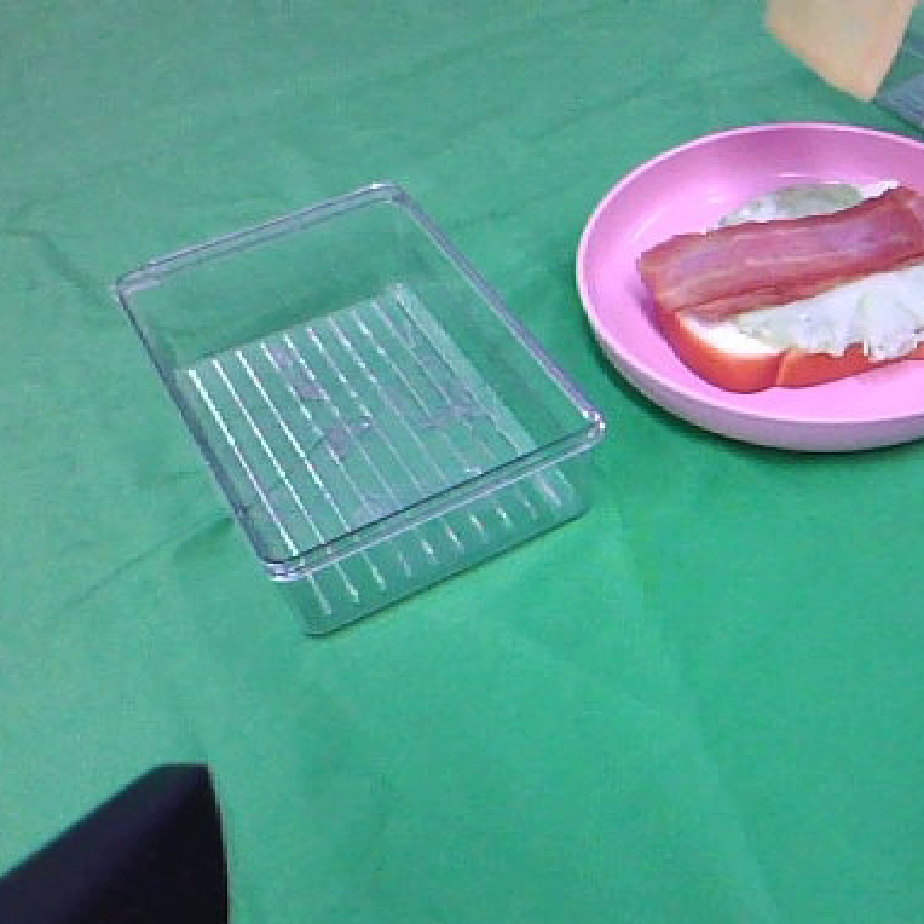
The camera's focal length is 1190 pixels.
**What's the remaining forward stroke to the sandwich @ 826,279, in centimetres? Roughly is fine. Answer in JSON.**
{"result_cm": 42}

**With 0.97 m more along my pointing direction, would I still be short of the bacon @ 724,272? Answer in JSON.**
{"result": false}

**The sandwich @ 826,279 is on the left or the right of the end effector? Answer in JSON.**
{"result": "right"}

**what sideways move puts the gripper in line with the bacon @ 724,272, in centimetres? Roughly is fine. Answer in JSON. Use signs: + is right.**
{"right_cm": 6}

